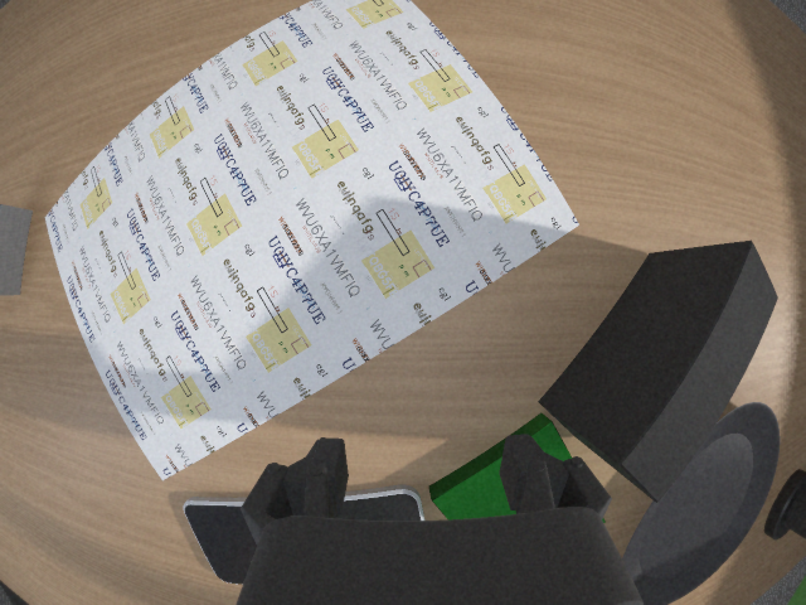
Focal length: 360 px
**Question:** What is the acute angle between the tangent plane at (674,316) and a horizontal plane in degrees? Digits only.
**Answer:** 90

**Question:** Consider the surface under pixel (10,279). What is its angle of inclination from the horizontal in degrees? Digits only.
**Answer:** 90

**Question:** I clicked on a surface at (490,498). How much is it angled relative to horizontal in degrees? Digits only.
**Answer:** 0

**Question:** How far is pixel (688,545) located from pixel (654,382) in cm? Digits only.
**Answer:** 24

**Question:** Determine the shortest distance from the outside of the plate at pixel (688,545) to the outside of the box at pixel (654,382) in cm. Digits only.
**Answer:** 8

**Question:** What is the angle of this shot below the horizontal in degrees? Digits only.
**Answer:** 87

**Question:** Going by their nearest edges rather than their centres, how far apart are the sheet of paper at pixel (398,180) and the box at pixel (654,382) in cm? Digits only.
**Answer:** 5

